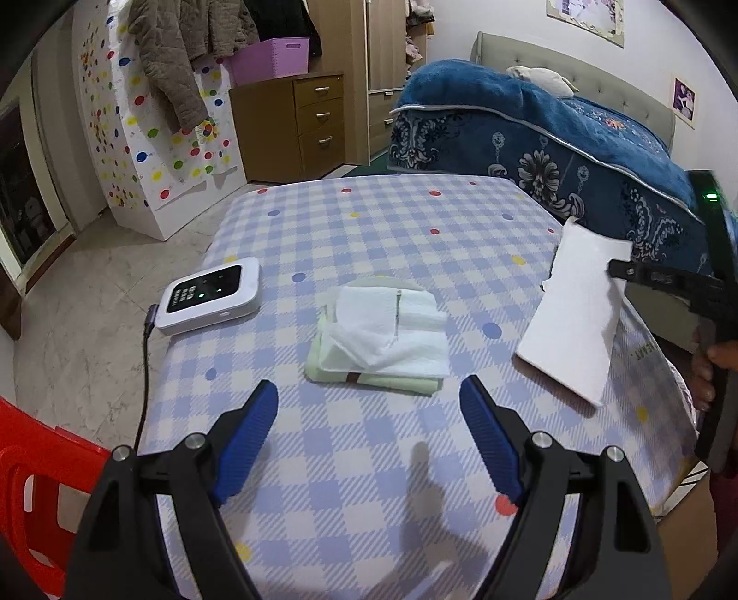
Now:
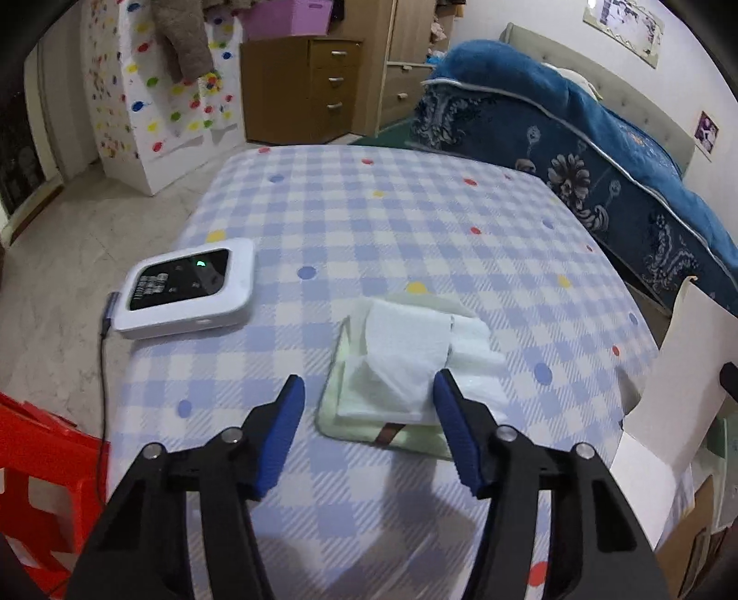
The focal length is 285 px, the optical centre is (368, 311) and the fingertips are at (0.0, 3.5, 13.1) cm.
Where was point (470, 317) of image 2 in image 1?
[419, 290]
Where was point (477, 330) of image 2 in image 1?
[424, 299]
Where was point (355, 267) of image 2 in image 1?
[334, 270]
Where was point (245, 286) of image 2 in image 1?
[254, 287]
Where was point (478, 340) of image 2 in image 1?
[425, 305]
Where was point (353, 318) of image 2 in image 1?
[328, 303]
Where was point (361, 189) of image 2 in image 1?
[340, 213]
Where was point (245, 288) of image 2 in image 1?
[254, 288]
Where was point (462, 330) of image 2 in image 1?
[411, 299]
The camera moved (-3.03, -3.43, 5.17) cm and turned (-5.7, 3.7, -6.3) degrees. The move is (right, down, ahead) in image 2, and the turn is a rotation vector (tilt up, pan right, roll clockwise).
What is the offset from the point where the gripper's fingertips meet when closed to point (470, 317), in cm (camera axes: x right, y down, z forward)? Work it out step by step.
In image 1: (419, 290)
Lens distortion: small
With the camera's turn undone = (419, 290) rotated by (5.7, -3.7, 6.3) degrees = (404, 266)
Parallax in x = 404 − 470 = -66 px
Pixels from centre = 404 − 368 = 36 px
Depth = (focal length × move right − pixels from centre × move ahead) ÷ parallax = (285 × (-3.03) − 36 × 5.17) ÷ (-66) = (-863.55 − 186.12) ÷ (-66) = -1049.67 ÷ (-66) = 15.9 cm
Right of the camera ≈ 6.0 cm
Down from the camera ≈ 0.3 cm
From the fingertips = (right, down, depth) − fingertips = (6.0, 0.3, 15.9) − (0.0, 3.5, 13.1) = (6.0, -3.2, 2.8) cm
Between the fingers? no
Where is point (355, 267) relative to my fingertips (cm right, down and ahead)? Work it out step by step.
In image 1: (334, 270)
Lens distortion: small
With the camera's turn undone = (334, 270) rotated by (5.7, -3.7, 6.3) degrees = (321, 235)
Parallax in x = 321 − 355 = -34 px
Pixels from centre = 321 − 368 = -47 px
Depth = (focal length × move right − pixels from centre × move ahead) ÷ parallax = (285 × (-3.03) − (-47) × 5.17) ÷ (-34) = (-863.55 − (-242.99)) ÷ (-34) = -620.56 ÷ (-34) = 18.3 cm
Right of the camera = (x − centre x) × depth ÷ focal length = (355 − 368) × 18.3 ÷ 285 = -0.8 cm
Down from the camera = (y − centre y) × depth ÷ focal length = (267 − 311) × 18.3 ÷ 285 = -2.8 cm
From the fingertips = (right, down, depth) − fingertips = (-0.8, -2.8, 18.3) − (0.0, 3.5, 13.1) = (-0.8, -6.3, 5.2) cm
Between the fingers? no
